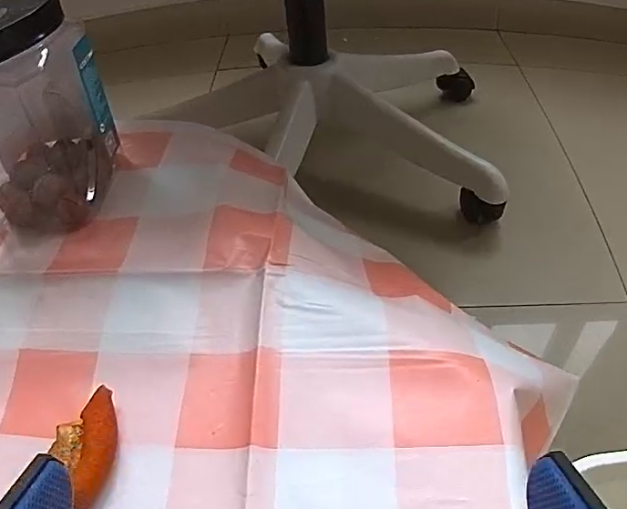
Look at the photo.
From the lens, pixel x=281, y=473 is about 25.1 cm away.
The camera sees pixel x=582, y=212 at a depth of 73.9 cm.
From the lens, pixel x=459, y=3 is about 111.1 cm away.
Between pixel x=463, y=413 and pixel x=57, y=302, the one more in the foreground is pixel x=463, y=413.
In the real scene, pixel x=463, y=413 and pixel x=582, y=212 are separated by 58.0 cm, point to point.
